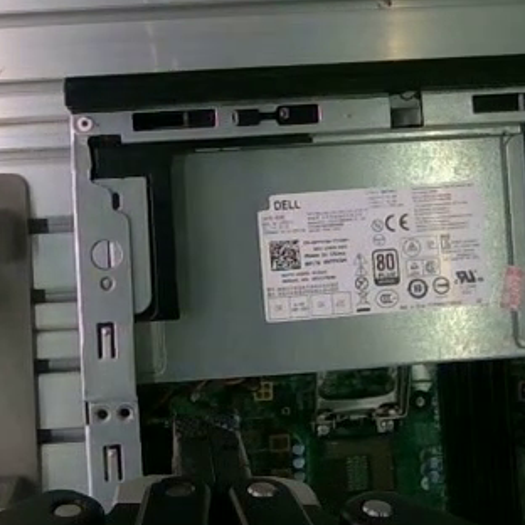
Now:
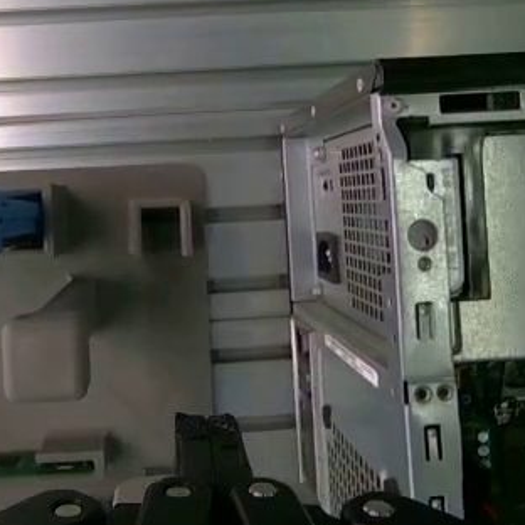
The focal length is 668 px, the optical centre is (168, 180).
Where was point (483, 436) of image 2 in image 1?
[299, 448]
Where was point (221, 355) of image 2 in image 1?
[49, 365]
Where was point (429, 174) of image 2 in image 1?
[115, 193]
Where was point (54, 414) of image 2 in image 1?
out of view
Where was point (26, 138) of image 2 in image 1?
out of view
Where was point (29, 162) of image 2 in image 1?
out of view
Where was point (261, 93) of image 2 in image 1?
hidden
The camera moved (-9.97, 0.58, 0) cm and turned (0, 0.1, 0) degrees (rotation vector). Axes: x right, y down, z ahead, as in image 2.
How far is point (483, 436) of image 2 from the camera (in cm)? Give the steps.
Same point in image 1: (299, 448)
Lens distortion: small
Without the rotation = (299, 448) rotated by (0, -0.1, 0) degrees = (298, 448)
Shift in x = 298 - 483 = -185 px
Pixels from centre = 298 - 168 = 130 px
Depth = (focal length * move right - pixels from centre * move ahead) / shift = (668 * (-9.97) - 130 * 0) / (-185) = (-6659.96 - 0) / (-185) = -6659.96 / (-185) = 36.0 cm
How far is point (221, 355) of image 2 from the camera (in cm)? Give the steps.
Same point in image 1: (49, 365)
Lens distortion: small
Without the rotation = (49, 365) rotated by (0, -0.1, 0) degrees = (48, 365)
Shift in x = 48 - 221 = -173 px
Pixels from centre = 48 - 168 = -120 px
Depth = (focal length * move right - pixels from centre * move ahead) / shift = (668 * (-9.97) - (-120) * 0) / (-173) = (-6659.96 - 0) / (-173) = -6659.96 / (-173) = 38.5 cm
